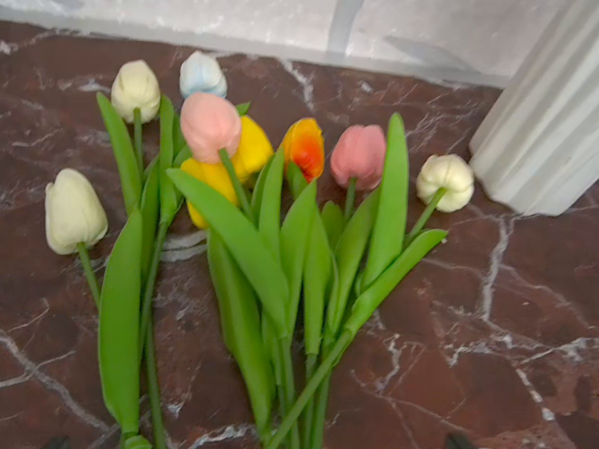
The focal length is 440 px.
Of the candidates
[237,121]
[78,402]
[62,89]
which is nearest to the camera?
[78,402]

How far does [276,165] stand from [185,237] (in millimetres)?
73

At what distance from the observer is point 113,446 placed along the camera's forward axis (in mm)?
212

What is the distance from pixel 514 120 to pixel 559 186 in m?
0.053

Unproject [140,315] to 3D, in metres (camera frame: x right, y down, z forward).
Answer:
(-0.089, 0.047, 0.237)

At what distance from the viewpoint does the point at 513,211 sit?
339mm

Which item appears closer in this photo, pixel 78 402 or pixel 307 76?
pixel 78 402

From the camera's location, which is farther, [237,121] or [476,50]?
[476,50]

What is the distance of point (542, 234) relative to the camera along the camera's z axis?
0.331 metres

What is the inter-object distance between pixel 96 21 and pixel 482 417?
1.409 feet

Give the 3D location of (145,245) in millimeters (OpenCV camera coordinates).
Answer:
(-92, 11, 251)

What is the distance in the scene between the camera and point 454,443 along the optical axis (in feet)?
0.314

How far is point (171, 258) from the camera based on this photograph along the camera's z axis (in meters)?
0.269

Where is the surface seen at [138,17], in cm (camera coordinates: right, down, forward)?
(-15.6, -18.7, 40.3)

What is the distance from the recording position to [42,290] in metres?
0.245

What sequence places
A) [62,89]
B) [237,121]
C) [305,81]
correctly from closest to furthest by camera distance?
1. [237,121]
2. [62,89]
3. [305,81]

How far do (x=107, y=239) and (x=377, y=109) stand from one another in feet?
0.768

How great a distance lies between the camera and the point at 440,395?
25.8 cm

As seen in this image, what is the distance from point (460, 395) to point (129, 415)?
17.9 centimetres

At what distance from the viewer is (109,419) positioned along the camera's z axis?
21.8cm

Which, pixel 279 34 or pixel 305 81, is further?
pixel 279 34

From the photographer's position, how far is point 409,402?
0.828 ft

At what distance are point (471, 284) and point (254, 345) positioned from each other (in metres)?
0.152
